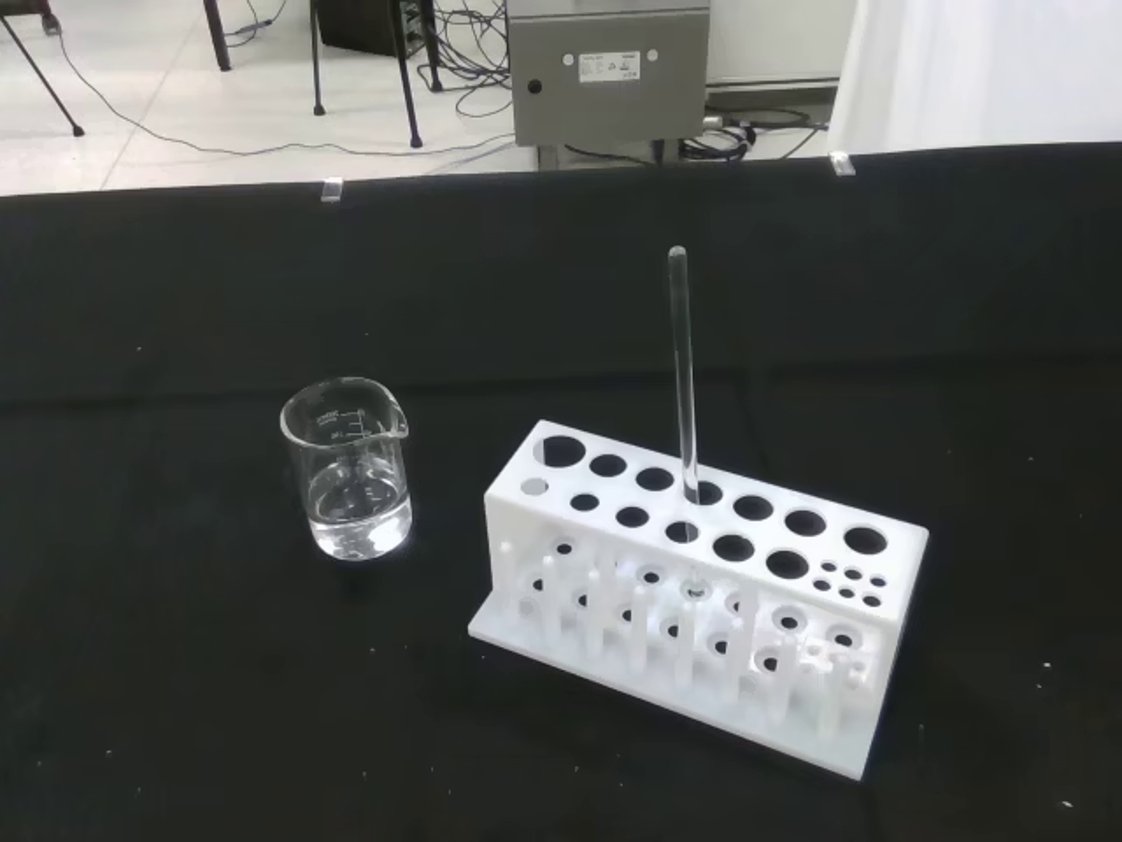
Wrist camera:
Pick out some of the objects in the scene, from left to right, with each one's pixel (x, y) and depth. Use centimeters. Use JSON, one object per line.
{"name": "glass beaker", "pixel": [344, 435], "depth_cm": 68.6}
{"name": "gray metal box", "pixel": [584, 71], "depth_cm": 240.7}
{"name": "glass stirring rod", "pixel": [677, 260], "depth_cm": 47.8}
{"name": "white test tube rack", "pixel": [772, 616], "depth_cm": 54.6}

